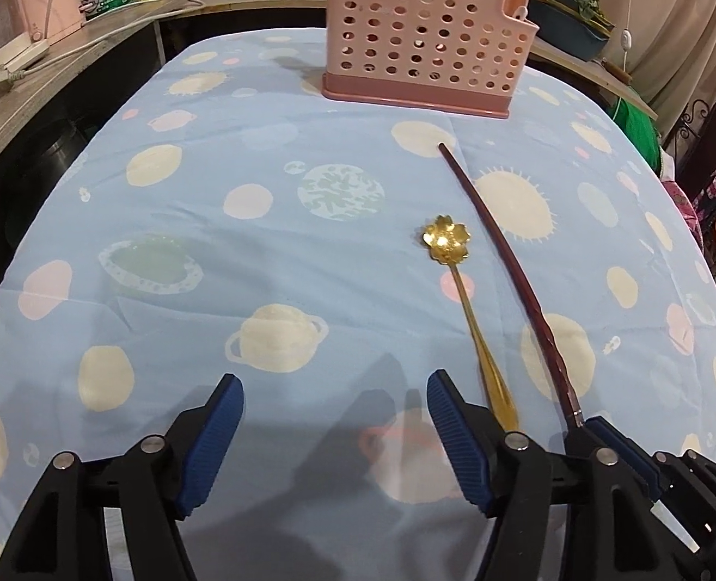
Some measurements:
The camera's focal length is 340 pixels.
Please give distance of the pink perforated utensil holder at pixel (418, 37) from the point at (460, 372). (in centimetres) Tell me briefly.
Approximately 24.4 cm.

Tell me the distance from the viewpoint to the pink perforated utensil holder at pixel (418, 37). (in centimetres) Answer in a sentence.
The depth is 20.7 cm.

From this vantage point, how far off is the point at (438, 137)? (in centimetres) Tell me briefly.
23.6 cm or so.

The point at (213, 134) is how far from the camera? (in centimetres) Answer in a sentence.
It's about 21.6 cm away.

